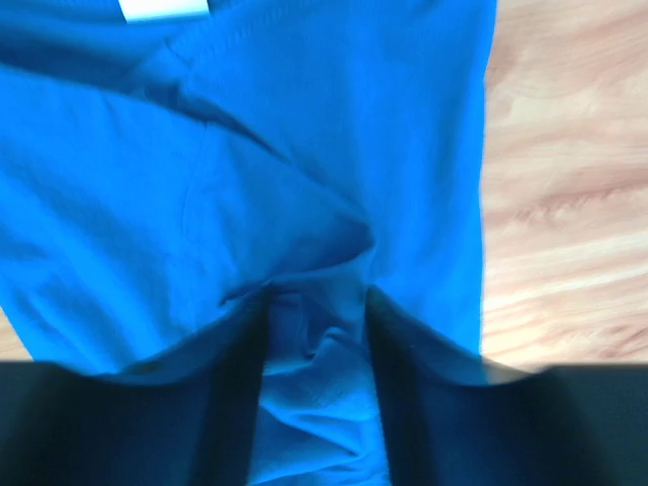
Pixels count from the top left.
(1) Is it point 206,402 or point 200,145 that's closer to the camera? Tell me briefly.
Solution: Should be point 206,402.
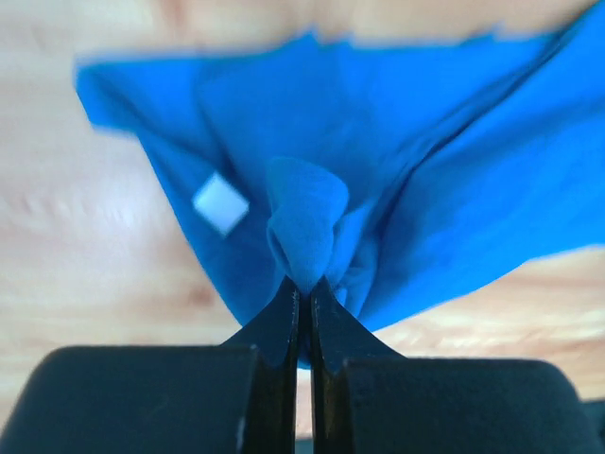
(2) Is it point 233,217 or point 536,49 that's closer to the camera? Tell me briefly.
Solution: Should be point 233,217.
